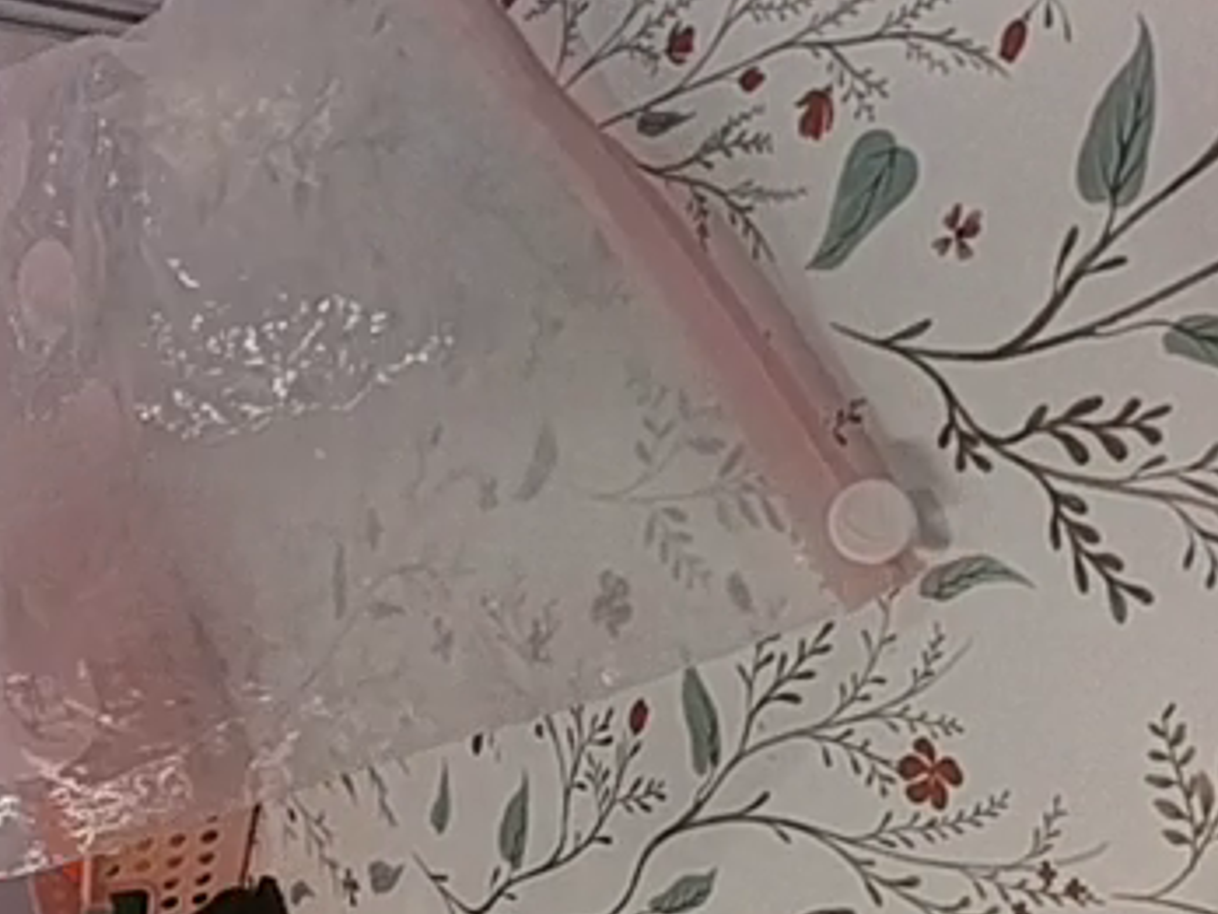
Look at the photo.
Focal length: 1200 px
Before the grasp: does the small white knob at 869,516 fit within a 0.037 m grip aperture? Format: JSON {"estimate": true}
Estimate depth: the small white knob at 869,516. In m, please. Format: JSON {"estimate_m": 0.221}
